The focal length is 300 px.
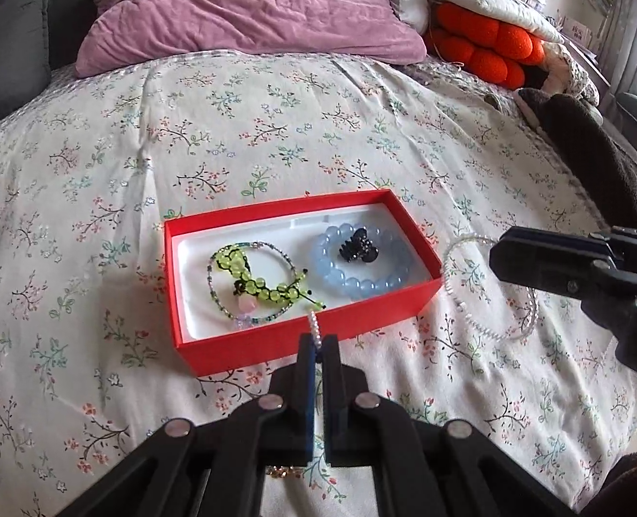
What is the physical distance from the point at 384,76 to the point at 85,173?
495 millimetres

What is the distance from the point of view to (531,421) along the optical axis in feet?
0.58

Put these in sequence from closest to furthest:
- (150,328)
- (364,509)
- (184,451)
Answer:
1. (184,451)
2. (364,509)
3. (150,328)

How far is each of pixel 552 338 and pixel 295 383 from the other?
28.7 cm

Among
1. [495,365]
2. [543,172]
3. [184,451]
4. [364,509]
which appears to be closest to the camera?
[184,451]

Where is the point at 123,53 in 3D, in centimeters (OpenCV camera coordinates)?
(-37.5, -40.2, 38.0)

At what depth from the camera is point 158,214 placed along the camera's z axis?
0.24 meters

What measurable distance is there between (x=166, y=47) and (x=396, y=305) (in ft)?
1.97

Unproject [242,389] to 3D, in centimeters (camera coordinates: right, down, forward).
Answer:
(-4.9, 8.6, 17.7)

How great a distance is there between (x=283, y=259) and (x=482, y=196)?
0.965ft

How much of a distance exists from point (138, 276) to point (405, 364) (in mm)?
217

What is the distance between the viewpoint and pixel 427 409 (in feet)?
0.61

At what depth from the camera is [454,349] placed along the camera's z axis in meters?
0.22

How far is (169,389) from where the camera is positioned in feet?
0.54

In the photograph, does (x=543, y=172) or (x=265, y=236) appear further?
(x=543, y=172)

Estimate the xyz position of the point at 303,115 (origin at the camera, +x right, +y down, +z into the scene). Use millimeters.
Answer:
(-19, -189, 361)

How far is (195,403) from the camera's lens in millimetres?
165

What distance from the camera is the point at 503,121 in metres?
0.43

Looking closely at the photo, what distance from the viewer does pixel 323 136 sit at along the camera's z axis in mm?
351

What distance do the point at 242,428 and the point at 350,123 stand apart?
39.1cm

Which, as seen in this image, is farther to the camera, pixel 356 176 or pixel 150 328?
pixel 356 176

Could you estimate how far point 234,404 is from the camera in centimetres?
17.1
